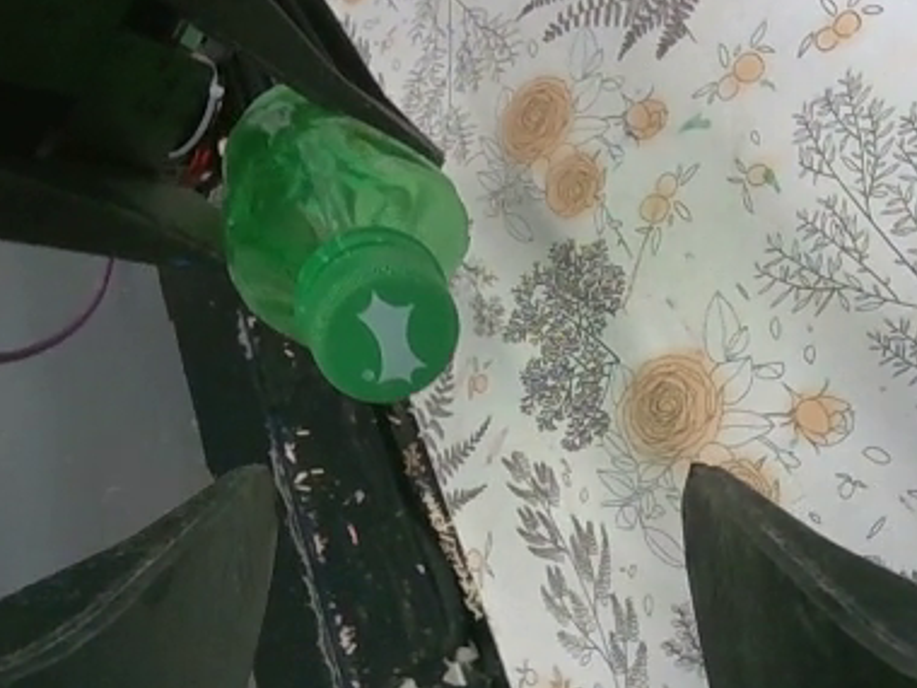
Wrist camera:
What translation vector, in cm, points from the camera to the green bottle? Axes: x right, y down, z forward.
(-3.1, -2.9, 20.6)
